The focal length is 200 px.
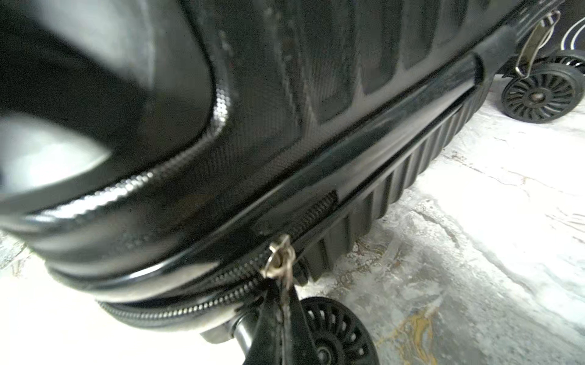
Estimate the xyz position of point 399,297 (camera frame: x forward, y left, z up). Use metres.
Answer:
(0.141, -0.079, -0.075)

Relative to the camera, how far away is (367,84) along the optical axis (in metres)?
0.074

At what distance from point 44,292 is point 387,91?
0.363 metres

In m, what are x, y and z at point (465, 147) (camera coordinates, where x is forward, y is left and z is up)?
(0.214, -0.188, 0.032)

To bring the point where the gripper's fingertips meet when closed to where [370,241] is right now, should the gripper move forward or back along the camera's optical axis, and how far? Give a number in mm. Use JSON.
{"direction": "forward", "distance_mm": 77}

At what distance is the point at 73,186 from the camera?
0.049 meters

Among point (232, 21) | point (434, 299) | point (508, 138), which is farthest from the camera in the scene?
point (508, 138)

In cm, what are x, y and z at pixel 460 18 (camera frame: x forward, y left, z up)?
(8.5, -7.3, 6.3)

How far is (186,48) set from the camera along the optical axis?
46 millimetres

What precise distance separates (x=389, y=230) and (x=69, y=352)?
0.934 feet

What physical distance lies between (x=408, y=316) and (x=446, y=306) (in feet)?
0.082

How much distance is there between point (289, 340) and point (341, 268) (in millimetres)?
109

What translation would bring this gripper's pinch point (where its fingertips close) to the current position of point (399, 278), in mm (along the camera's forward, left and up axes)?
(54, -83, -16)

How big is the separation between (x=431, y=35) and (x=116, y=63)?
0.343 feet

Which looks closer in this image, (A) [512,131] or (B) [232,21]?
(B) [232,21]

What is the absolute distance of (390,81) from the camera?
0.079 meters

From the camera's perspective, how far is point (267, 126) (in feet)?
0.200

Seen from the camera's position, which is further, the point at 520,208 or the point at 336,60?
the point at 520,208

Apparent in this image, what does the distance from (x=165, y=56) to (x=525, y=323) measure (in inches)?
8.22

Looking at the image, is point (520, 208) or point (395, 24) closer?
point (395, 24)

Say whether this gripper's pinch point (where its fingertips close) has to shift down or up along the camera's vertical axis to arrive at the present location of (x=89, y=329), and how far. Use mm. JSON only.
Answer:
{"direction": "down", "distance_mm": 72}

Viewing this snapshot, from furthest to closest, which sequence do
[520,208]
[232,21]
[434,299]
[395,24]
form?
1. [520,208]
2. [434,299]
3. [395,24]
4. [232,21]

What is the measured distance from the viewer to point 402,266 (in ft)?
0.504

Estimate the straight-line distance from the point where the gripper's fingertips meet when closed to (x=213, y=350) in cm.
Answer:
9.7

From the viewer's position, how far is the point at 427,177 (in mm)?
201

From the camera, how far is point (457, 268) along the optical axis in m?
0.145

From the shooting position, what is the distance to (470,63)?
0.323 feet
